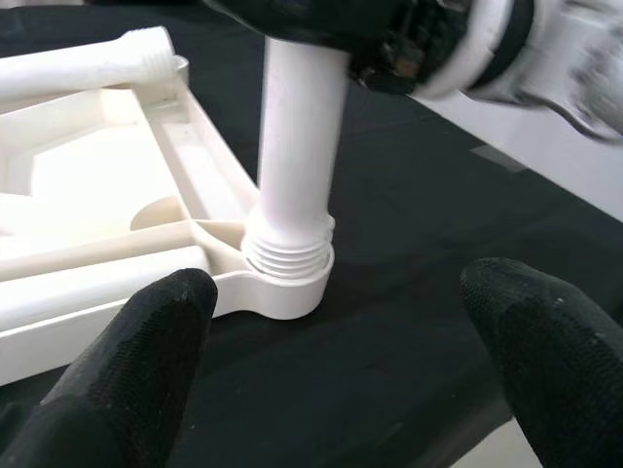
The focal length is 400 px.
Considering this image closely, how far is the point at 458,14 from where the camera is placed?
149mm

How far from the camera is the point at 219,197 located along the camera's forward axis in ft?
1.080

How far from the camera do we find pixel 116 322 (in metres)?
0.073

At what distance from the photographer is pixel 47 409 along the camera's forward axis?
57mm

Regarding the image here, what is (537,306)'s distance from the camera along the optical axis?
7.5 cm

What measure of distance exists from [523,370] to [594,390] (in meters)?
0.015

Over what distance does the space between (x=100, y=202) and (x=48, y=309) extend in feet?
0.383

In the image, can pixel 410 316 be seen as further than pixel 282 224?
Yes

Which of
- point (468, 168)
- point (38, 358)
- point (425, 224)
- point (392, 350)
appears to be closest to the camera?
point (38, 358)

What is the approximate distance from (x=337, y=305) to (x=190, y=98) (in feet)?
0.844

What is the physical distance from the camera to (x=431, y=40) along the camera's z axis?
0.499 feet

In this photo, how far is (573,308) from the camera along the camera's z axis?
7.1cm

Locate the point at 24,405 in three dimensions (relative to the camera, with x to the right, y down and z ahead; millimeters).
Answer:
(-141, 83, 194)

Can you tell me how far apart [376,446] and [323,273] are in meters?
0.095

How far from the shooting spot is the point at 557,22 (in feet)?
0.568

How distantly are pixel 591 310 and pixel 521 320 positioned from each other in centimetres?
1.2

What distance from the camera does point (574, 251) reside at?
349mm

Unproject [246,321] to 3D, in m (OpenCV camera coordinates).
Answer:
(-0.043, 0.054, 0.247)

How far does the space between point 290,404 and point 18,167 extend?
27.6cm

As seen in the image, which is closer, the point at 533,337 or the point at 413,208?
the point at 533,337

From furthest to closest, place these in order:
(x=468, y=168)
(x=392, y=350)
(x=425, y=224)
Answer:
1. (x=468, y=168)
2. (x=425, y=224)
3. (x=392, y=350)

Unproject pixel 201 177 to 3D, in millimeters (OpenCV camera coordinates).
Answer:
(-98, -47, 346)

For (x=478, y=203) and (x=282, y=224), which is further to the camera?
(x=478, y=203)
